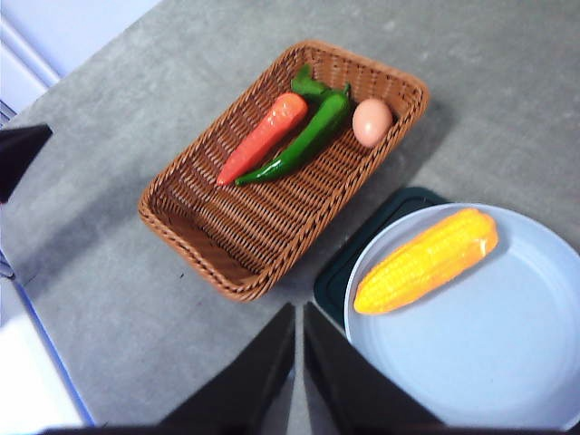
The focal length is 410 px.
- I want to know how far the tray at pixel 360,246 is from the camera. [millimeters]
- 407 millimeters
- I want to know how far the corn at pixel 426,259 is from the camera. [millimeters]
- 335 millimeters
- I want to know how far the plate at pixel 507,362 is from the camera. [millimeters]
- 323 millimeters
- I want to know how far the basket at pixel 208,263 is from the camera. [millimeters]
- 378 millimeters
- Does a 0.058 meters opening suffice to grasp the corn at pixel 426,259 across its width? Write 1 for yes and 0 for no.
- 1
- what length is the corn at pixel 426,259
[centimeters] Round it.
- 14 centimeters
